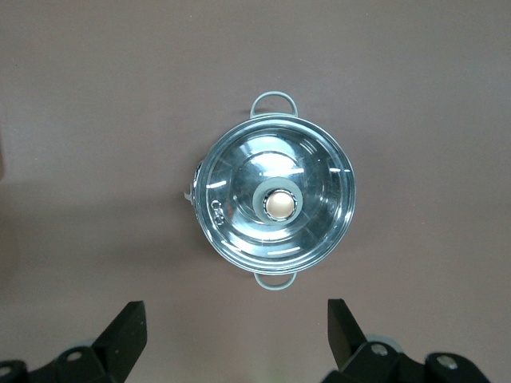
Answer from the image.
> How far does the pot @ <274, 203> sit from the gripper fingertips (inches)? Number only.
9.8
